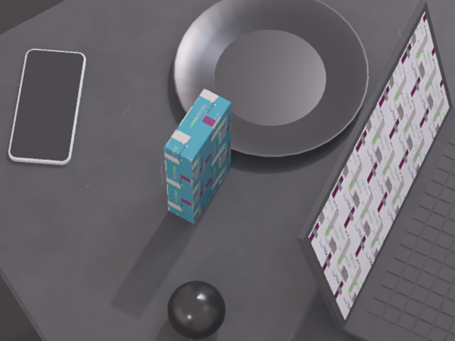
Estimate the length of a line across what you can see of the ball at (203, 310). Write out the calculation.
True size: about 6.5 cm
Edge pixels: (167, 310), (225, 310)
Apparent size = 225 - 167 = 58 px
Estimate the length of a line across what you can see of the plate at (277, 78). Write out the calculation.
True size: about 24.2 cm
Edge pixels: (173, 78), (367, 78)
Apparent size = 367 - 173 = 194 px
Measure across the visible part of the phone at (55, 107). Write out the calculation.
True size: about 7.7 cm
Edge pixels: (17, 102), (78, 111)
Apparent size = sqrt((78 - 17)^2 + (111 - 102)^2) = 62 px
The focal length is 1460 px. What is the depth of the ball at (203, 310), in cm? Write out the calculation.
Depth = focal length * true size / apparent size = 1460 * 6.5 / 58 = 163.6 cm
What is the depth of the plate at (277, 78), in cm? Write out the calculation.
Depth = focal length * true size / apparent size = 1460 * 24.2 / 194 = 182.1 cm
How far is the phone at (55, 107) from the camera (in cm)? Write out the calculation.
Depth = focal length * true size / apparent size = 1460 * 7.7 / 62 = 181.3 cm
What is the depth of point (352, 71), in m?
1.824
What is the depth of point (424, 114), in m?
1.728
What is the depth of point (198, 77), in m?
1.824
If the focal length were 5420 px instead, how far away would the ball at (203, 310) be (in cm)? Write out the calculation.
Depth = focal length * true size / apparent size = 5420 * 6.5 / 58 = 607.4 cm
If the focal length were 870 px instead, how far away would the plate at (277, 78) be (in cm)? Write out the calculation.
Depth = focal length * true size / apparent size = 870 * 24.2 / 194 = 108.5 cm
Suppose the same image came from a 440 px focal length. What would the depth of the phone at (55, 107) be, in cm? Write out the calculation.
Depth = focal length * true size / apparent size = 440 * 7.7 / 62 = 54.6 cm
